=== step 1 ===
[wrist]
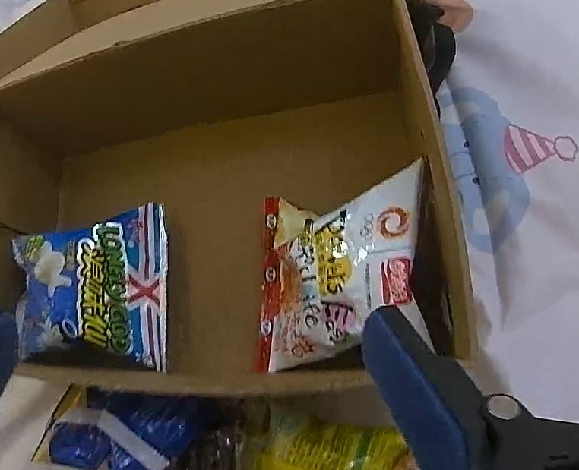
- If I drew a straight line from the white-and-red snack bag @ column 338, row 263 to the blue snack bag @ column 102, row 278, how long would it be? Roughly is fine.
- 144 millimetres
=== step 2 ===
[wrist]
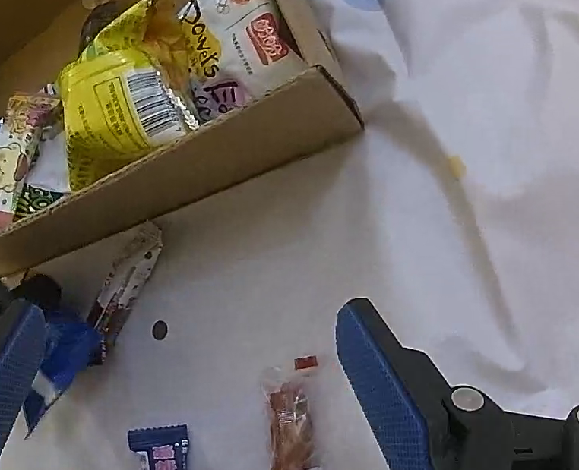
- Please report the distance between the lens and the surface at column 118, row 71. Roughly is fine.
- 173 millimetres
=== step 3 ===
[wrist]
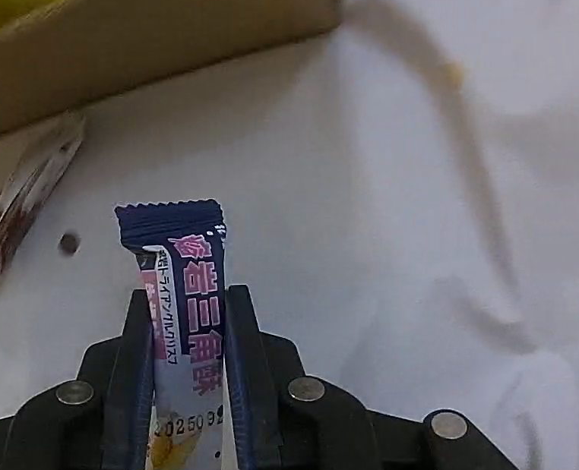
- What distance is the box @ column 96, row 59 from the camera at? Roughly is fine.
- 145 millimetres
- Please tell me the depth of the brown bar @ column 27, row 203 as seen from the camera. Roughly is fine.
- 177 millimetres
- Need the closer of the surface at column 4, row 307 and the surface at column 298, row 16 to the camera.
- The surface at column 298, row 16
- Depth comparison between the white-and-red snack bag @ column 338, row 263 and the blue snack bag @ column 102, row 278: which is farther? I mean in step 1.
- The blue snack bag
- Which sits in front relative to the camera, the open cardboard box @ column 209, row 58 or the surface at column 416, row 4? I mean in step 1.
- The open cardboard box @ column 209, row 58
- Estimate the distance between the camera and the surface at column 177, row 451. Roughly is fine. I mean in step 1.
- 210 millimetres
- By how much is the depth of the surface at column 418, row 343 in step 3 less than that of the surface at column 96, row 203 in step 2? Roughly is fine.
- 34 millimetres
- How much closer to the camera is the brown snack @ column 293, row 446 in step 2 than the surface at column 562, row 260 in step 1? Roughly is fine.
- 48 millimetres
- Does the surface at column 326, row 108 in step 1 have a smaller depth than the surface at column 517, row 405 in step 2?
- No
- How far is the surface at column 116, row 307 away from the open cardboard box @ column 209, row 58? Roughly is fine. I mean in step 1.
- 160 millimetres
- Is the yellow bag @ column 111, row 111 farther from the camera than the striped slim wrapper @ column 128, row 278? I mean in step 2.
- No
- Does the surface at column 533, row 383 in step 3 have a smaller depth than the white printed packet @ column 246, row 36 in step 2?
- Yes
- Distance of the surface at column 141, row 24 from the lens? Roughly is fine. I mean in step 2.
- 182 millimetres
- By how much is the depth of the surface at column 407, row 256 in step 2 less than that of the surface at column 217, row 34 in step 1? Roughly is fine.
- 43 millimetres
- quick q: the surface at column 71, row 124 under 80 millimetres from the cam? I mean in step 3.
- No
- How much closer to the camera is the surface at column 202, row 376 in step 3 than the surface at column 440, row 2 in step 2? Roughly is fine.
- 96 millimetres
